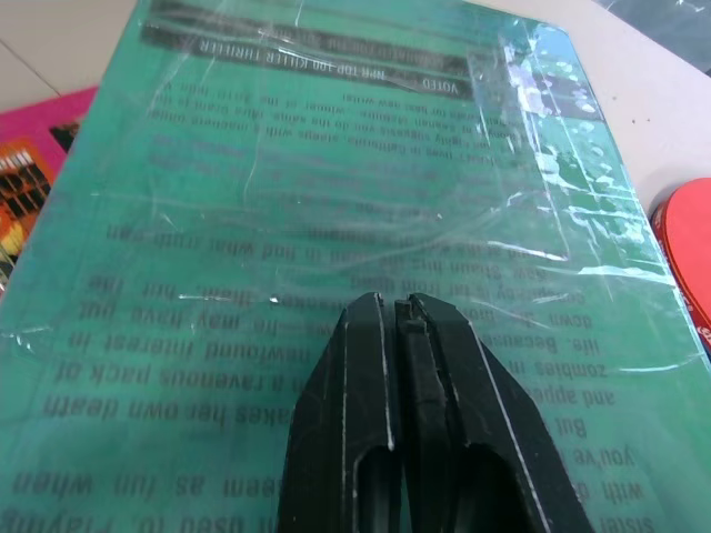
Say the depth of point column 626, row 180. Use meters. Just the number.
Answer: 0.147
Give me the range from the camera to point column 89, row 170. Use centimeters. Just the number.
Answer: 11.1
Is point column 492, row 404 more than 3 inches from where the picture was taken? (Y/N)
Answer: N
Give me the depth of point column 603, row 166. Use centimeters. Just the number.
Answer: 14.8
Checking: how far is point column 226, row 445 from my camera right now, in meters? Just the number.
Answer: 0.085
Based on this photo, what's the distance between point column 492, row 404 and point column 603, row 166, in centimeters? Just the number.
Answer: 12.1
